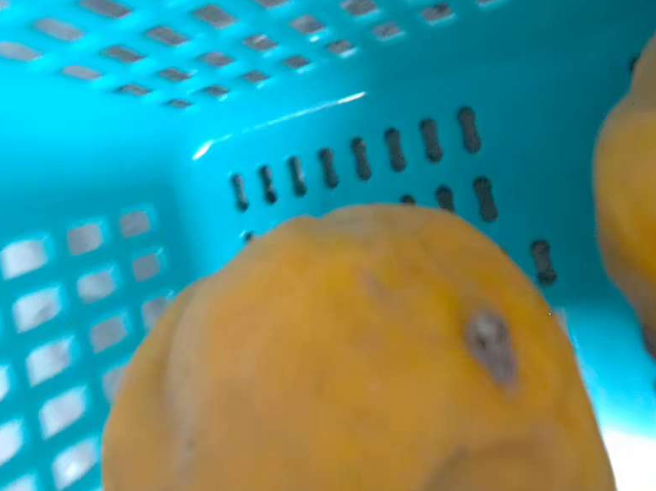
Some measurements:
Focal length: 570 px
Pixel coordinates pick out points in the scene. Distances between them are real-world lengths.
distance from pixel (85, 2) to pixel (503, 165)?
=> ~3.3 in
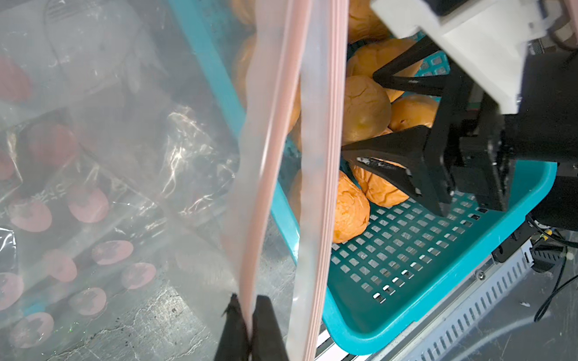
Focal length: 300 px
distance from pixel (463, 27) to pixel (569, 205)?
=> ~14.2 in
